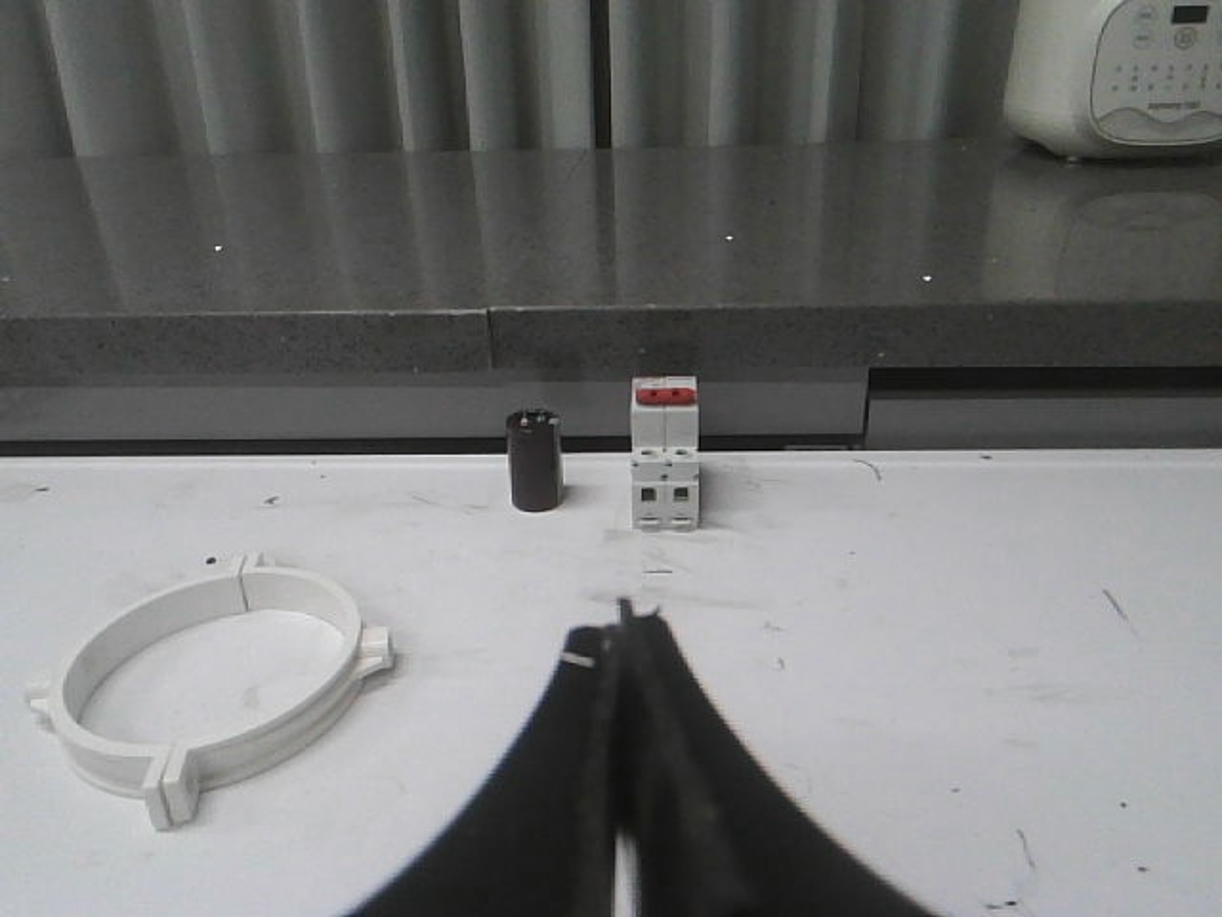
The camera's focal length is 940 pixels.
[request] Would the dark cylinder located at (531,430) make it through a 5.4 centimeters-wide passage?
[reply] yes
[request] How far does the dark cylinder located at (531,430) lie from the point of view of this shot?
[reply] I'd estimate 51.4 centimeters.
